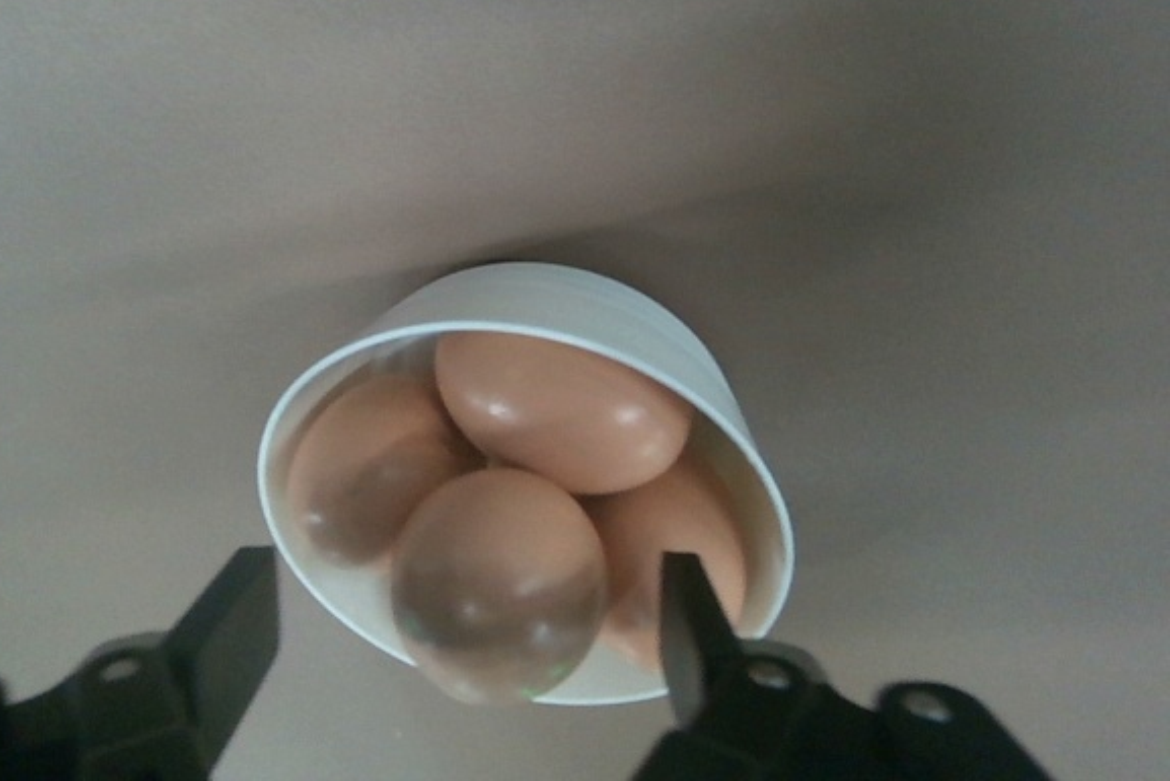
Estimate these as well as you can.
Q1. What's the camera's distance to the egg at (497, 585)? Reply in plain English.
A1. The egg at (497, 585) lies at roughly 14.4 centimetres from the camera.

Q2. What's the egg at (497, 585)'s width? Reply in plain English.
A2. The estimated width of the egg at (497, 585) is 4.3 centimetres.

